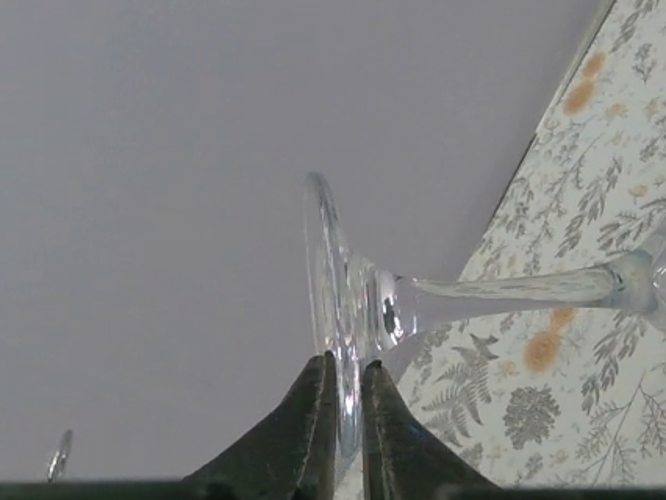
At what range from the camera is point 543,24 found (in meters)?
0.701

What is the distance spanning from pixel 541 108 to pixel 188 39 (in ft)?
1.315

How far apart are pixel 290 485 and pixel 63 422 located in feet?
2.099

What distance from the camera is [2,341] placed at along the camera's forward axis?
599 mm

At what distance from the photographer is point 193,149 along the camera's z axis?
61.6cm

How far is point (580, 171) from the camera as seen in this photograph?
1.971 ft

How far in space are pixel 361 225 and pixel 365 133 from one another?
99 millimetres

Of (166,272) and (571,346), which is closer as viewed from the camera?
(571,346)

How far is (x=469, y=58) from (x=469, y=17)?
1.62 inches

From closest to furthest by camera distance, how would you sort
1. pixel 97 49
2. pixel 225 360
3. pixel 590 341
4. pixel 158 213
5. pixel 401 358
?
pixel 590 341 → pixel 97 49 → pixel 158 213 → pixel 225 360 → pixel 401 358

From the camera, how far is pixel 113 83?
58.4 centimetres

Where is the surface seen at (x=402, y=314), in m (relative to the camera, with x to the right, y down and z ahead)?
(0.017, 0.016, 0.145)

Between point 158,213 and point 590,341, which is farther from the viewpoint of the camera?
point 158,213

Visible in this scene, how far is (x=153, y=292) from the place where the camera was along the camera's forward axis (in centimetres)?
63.3

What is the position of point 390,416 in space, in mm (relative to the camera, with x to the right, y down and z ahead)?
(10, 28, 103)

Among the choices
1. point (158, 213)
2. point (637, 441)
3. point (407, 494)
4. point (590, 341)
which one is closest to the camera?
point (407, 494)

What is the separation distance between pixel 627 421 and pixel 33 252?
538 millimetres

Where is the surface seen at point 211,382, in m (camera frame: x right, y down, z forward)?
(-0.133, 0.145, 0.670)

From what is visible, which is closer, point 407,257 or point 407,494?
point 407,494

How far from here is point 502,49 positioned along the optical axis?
2.273 feet

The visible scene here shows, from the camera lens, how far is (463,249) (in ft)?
2.386

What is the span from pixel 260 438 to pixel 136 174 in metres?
0.552

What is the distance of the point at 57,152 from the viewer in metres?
0.581
